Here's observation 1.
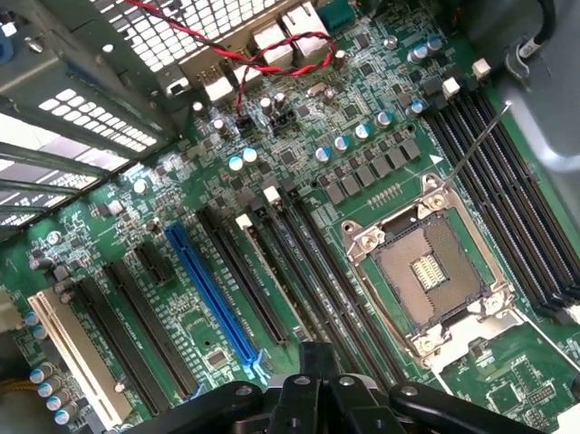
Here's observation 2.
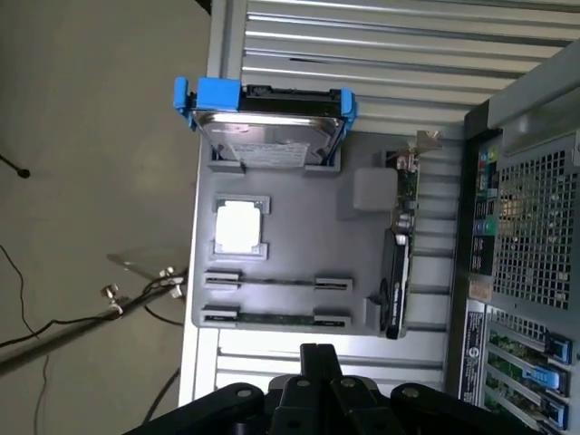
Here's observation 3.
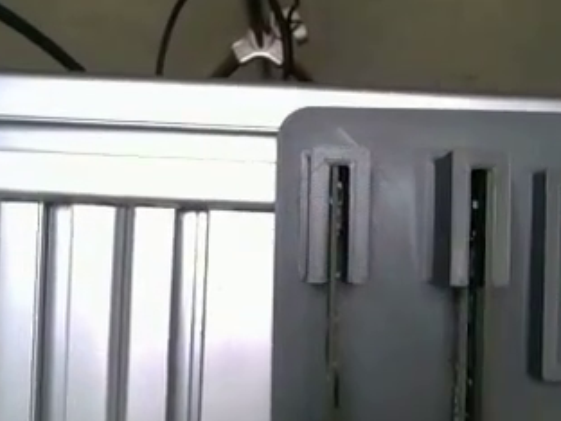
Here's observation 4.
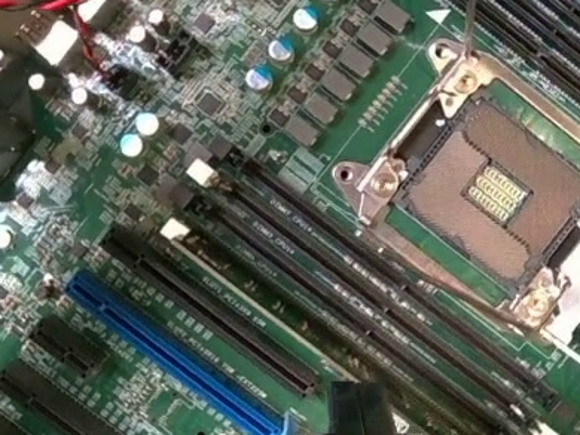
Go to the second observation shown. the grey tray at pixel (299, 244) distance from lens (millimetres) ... 367
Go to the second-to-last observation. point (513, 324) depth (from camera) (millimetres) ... 196
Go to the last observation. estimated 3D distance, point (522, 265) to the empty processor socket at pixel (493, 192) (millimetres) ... 28
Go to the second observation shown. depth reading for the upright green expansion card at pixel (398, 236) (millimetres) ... 297
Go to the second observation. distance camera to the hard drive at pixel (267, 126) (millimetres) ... 233
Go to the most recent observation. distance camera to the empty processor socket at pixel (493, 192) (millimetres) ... 209
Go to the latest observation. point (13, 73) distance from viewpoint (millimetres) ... 201
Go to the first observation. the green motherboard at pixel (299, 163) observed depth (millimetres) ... 211
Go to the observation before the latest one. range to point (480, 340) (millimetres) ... 179
